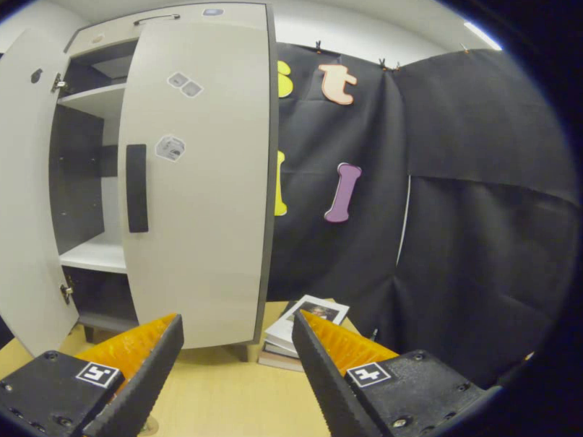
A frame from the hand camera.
Looking at this photo, what's the depth of the point at (388, 180)?
A) 102 cm
B) 51 cm
C) 205 cm
-> A)
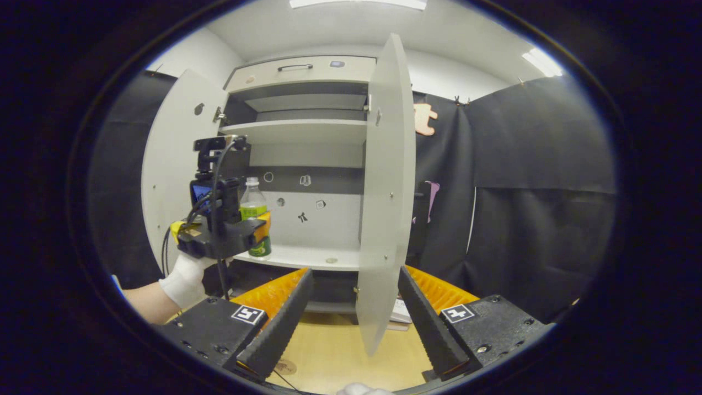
Looking at this photo, what's the depth of the point at (287, 161)?
A) 137 cm
B) 38 cm
C) 72 cm
-> C)
